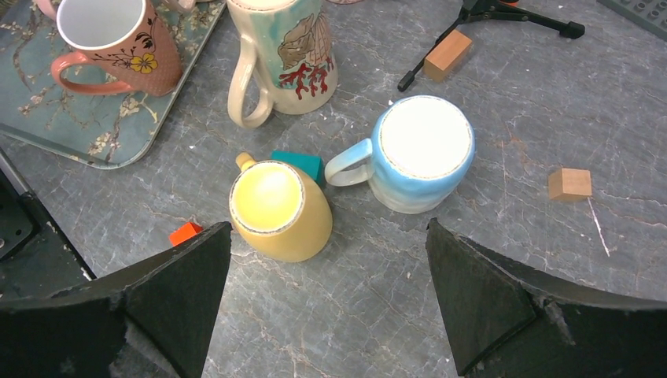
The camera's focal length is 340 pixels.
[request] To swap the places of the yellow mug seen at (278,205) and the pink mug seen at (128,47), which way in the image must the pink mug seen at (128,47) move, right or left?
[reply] Right.
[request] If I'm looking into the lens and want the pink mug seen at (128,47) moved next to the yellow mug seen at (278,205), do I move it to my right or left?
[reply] Left.
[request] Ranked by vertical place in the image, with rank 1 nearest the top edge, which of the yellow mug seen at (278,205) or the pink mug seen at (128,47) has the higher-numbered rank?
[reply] The yellow mug.
